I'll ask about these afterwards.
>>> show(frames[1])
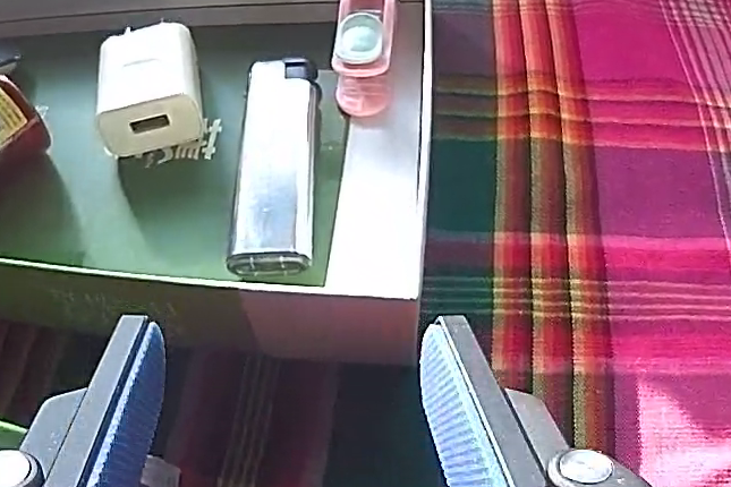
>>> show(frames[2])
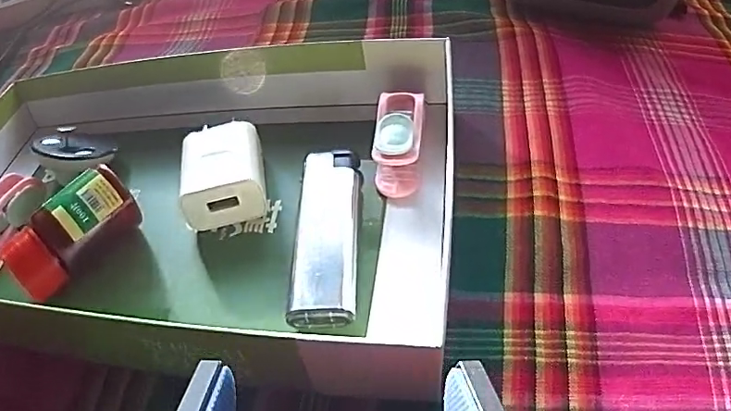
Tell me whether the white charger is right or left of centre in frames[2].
Left
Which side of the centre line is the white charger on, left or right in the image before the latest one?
Left
